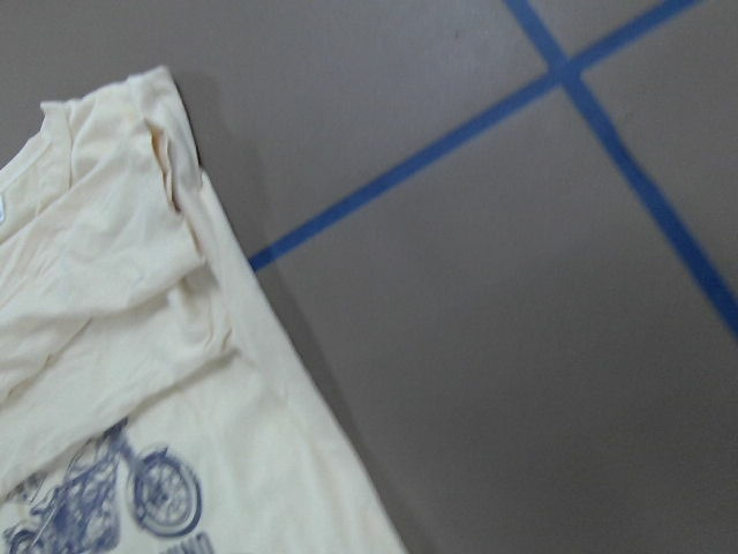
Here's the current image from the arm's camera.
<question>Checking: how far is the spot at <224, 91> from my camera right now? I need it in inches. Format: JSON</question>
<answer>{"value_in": 13.3}</answer>
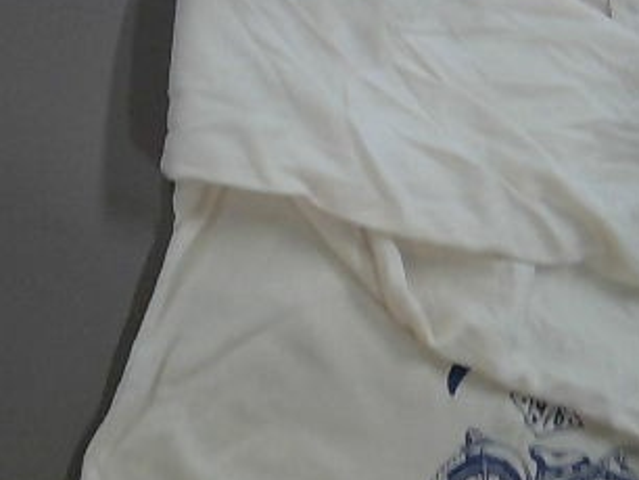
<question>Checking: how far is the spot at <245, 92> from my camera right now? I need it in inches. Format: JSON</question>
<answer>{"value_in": 13.5}</answer>
